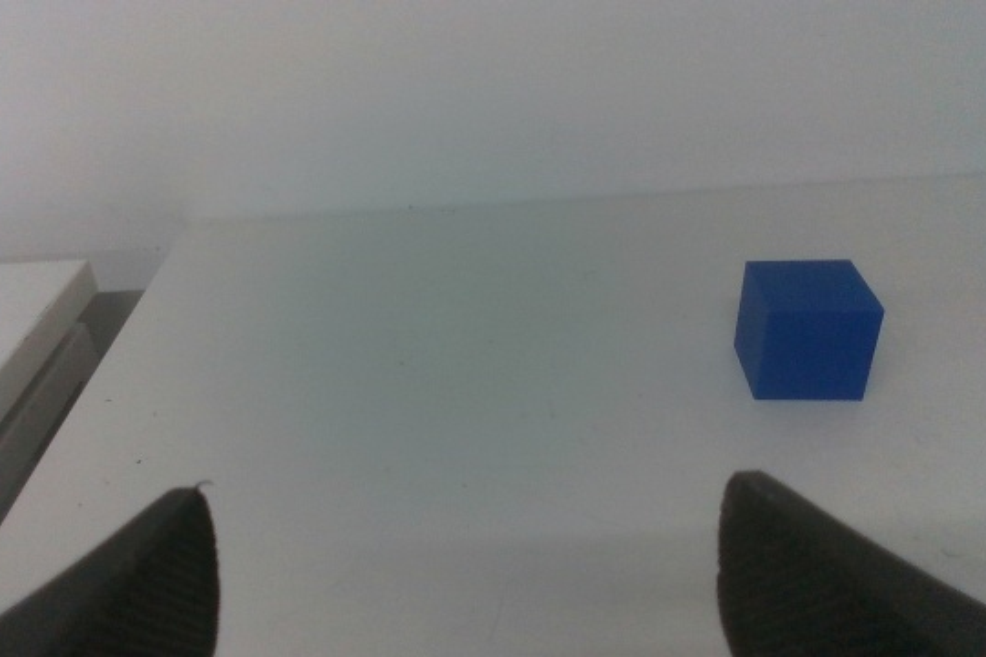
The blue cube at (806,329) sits 31.4 cm from the gripper's fingertips.
